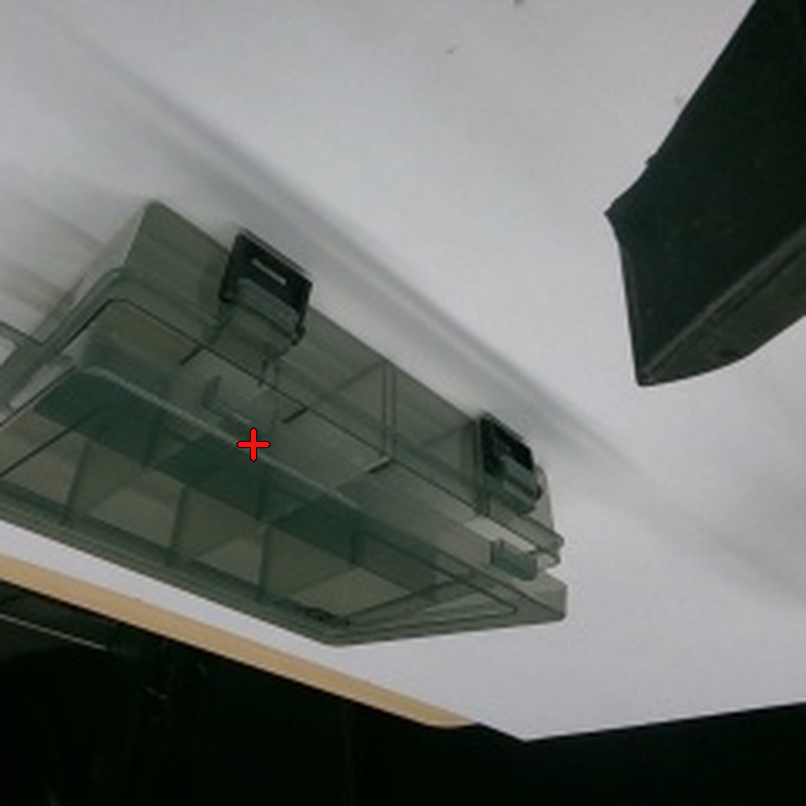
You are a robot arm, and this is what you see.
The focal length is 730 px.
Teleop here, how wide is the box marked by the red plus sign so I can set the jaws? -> Just about 20.8 cm.
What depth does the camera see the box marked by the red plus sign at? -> About 19.5 cm from the camera.
